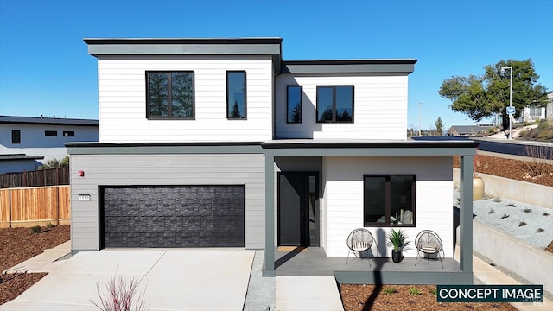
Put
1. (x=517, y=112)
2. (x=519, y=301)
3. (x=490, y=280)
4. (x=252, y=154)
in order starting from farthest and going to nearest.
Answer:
1. (x=517, y=112)
2. (x=252, y=154)
3. (x=490, y=280)
4. (x=519, y=301)

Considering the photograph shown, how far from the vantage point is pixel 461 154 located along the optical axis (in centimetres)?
761

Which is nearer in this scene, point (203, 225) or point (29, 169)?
point (203, 225)

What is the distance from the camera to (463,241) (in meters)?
7.46

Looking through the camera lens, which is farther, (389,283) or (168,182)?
(168,182)

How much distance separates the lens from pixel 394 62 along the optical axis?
10.9 meters

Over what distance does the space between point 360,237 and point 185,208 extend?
5149 millimetres

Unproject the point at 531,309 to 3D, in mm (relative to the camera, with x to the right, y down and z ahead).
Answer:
(4721, 2852, 5934)

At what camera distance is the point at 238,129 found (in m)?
9.69

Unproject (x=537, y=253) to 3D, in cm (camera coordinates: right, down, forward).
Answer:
(565, 212, 693)

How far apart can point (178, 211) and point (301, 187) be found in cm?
376

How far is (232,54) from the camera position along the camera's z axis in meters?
9.61

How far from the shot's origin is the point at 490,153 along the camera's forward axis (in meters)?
20.4

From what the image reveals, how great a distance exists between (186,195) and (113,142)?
9.03 ft

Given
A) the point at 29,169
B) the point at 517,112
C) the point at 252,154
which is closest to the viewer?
the point at 252,154

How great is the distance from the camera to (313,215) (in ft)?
31.2

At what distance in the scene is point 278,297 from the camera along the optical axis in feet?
21.2

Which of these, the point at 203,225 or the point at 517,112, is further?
the point at 517,112

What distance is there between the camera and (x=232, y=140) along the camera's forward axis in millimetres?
9695

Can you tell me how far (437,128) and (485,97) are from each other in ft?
56.1

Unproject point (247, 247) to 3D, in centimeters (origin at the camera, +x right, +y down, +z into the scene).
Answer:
(-86, 272, 949)

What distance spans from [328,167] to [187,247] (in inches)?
193

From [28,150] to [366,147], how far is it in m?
23.1
